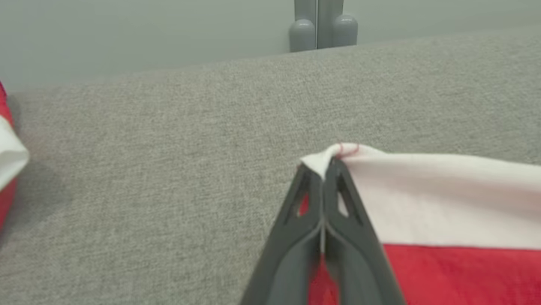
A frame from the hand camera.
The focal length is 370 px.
Between the spot at pixel (x=79, y=190) and the spot at pixel (x=91, y=261), the object deeper in the scene is the spot at pixel (x=79, y=190).
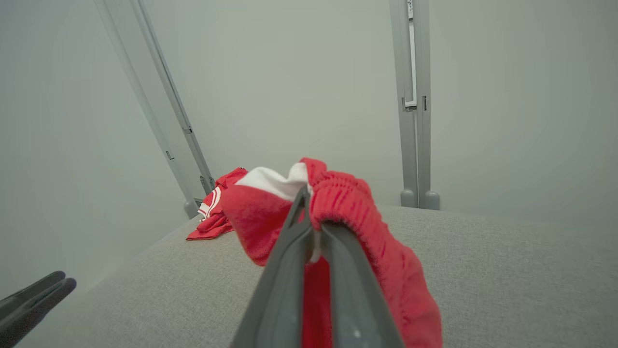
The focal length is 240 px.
Between the spot at pixel (x=152, y=161) and the spot at pixel (x=445, y=195), the object deeper in the scene is the spot at pixel (x=152, y=161).
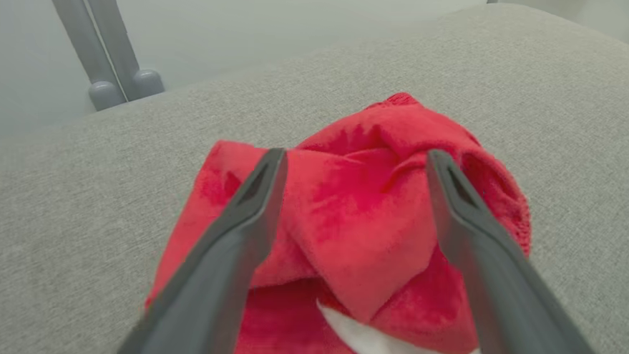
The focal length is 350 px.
Between the spot at pixel (x=403, y=155) and the spot at pixel (x=252, y=195), the object deeper in the scene is the spot at pixel (x=403, y=155).
